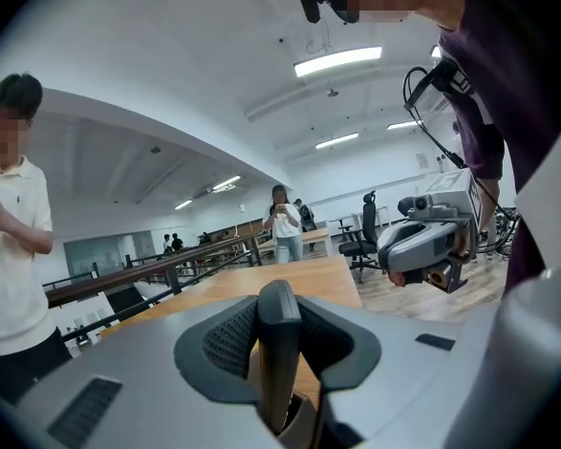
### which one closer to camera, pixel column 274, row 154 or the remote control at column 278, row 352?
the remote control at column 278, row 352

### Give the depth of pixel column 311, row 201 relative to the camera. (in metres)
5.64 m

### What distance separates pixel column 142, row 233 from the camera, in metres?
4.20 m

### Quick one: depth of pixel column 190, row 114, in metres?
1.30 m

